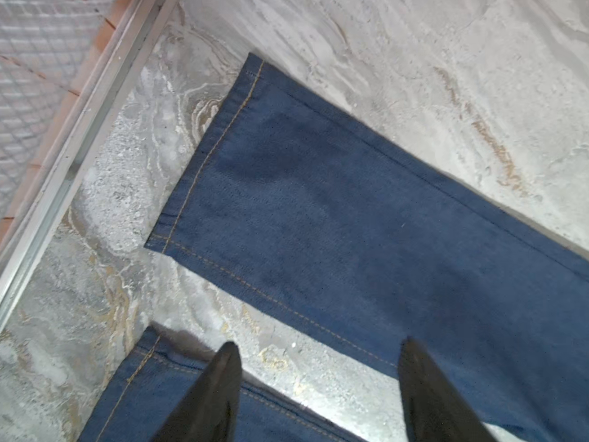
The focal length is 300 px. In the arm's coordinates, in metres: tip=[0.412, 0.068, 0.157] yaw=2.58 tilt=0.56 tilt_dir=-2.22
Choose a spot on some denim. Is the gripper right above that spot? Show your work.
Denim: pixel (304, 216)
Where the gripper would land: (303, 271)
Error right in the image ≈ 0.000 m
Error up in the image ≈ 0.041 m
Image right, in the arm's axes = (cos(yaw), sin(yaw)) = (cos(2.58), sin(2.58)) = (-0.846, 0.533)
Image up, in the arm's axes = (-sin(yaw), cos(yaw)) = (-0.533, -0.846)
Move = error right * image right + error up * image up = 0.000 * (-0.846, 0.533) + 0.041 * (-0.533, -0.846) = (-0.022, -0.035) m
New position = tip + move = (0.412, 0.068) + (-0.022, -0.035) = (0.390, 0.033) m
Distance to move = sqrt((-0.022)^2 + (-0.035)^2) = 0.041 m
Lined up (within 0.02 m)? 0.041 >= 0.02, so no
